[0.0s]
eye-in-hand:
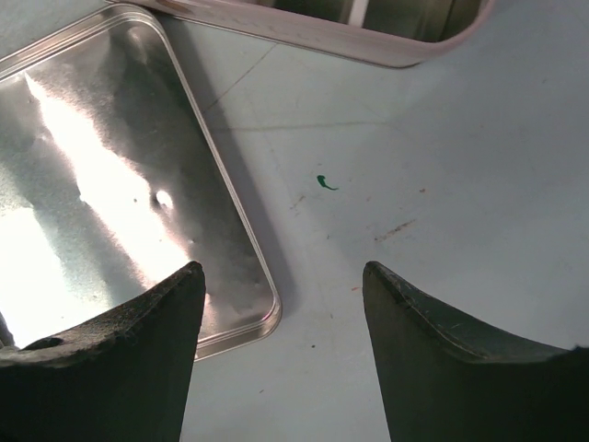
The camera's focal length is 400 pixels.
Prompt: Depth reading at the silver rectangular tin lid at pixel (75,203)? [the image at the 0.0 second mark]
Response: Somewhere near 221 millimeters.

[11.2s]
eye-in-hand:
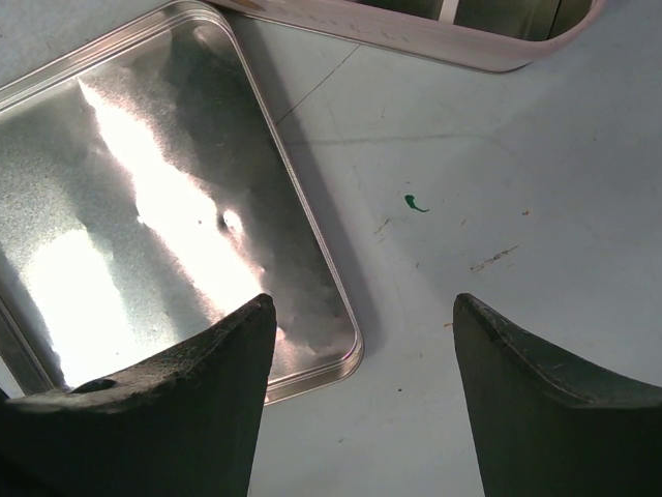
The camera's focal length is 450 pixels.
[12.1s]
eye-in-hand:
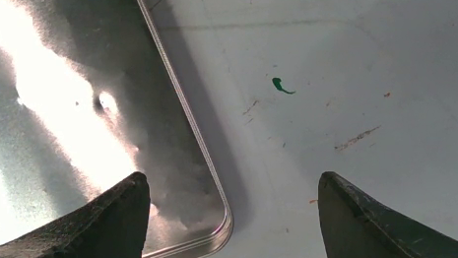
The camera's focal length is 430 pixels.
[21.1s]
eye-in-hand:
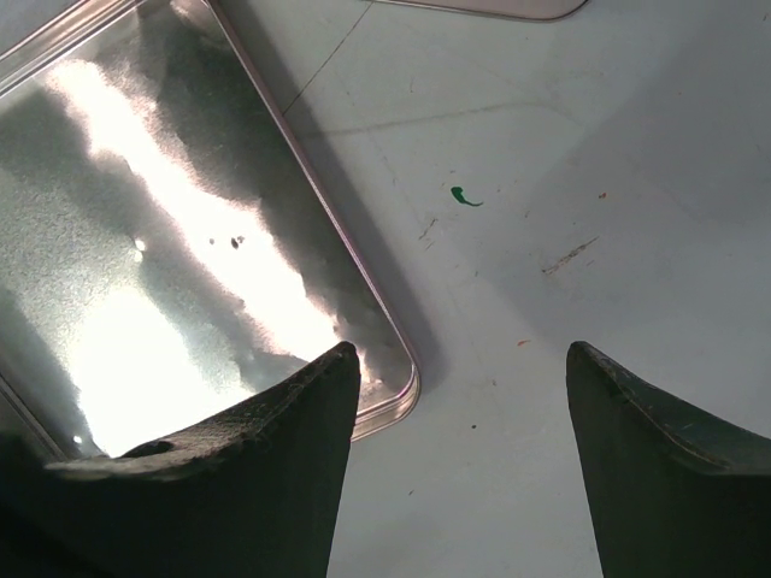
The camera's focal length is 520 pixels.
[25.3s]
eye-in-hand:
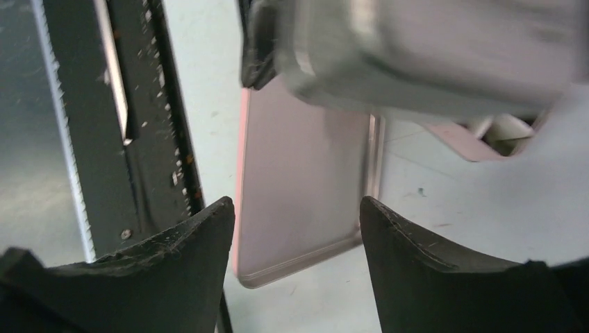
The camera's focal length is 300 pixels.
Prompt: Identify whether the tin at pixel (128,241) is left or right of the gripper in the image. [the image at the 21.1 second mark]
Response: My answer: left.

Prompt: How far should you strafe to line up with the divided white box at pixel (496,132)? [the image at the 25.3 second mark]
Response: Looks like 231 millimeters right.

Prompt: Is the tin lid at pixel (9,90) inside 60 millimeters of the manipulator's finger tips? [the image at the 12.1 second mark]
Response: No

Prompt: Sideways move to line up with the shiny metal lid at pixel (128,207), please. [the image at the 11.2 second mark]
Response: 115 millimeters left.

